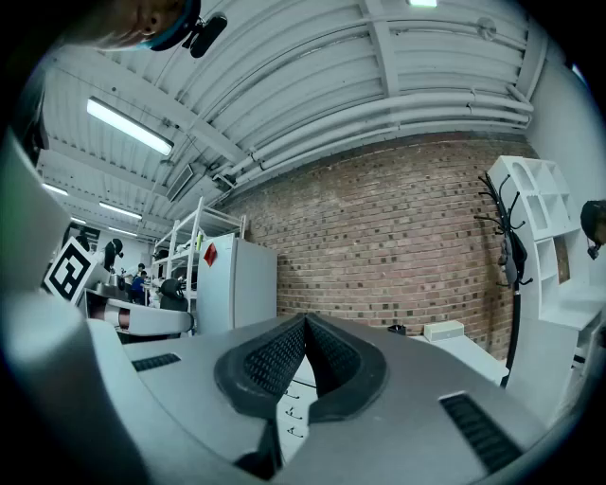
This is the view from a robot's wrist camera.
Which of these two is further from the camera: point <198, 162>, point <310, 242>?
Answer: point <198, 162>
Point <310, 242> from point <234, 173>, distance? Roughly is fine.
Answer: 1.5 metres
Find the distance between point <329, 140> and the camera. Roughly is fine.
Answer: 1.2 metres
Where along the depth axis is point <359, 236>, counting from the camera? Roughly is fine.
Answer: 1.2 metres
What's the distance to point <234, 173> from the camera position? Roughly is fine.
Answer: 1.8 metres
